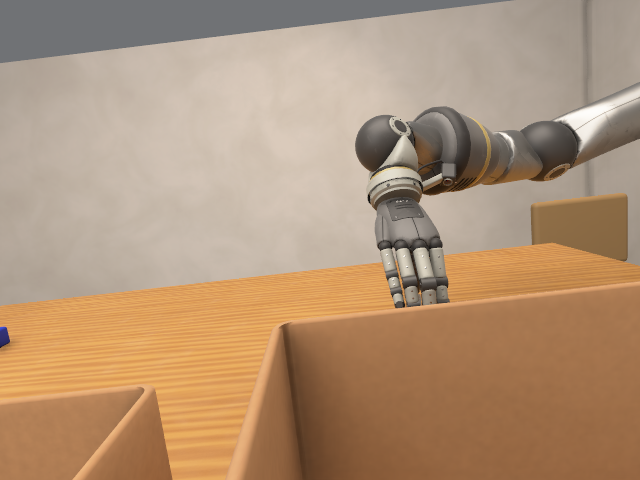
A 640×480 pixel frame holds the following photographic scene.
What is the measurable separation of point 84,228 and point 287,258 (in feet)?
4.571

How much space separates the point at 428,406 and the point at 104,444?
177 millimetres

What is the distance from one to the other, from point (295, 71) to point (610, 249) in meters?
1.986

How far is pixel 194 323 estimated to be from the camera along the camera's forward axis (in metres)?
0.752

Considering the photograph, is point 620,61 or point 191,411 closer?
point 191,411

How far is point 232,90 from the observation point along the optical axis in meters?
2.551

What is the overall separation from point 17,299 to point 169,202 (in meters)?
1.290

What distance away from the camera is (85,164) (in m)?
2.618

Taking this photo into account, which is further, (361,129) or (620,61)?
(620,61)

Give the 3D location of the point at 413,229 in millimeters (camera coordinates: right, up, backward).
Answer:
(95, 11, -399)

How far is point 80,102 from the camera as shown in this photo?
255.9 centimetres

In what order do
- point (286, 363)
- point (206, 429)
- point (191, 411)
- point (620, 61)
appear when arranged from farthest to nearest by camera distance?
point (620, 61) → point (191, 411) → point (206, 429) → point (286, 363)

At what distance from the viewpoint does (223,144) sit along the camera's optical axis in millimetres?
2602

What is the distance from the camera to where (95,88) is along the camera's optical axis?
254.6 centimetres

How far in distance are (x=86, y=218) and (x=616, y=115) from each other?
9.535ft

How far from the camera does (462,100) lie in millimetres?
2566

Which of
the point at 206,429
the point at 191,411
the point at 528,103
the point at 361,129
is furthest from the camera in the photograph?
the point at 528,103

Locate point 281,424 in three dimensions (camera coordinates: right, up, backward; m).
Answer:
(-0.019, -0.089, -0.190)

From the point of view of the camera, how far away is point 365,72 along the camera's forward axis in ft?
8.327

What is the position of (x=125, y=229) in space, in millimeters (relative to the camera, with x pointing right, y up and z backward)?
(-1324, 71, -2684)

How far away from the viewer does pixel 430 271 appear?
0.374 metres

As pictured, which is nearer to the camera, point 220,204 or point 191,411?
point 191,411

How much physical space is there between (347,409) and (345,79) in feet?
8.441
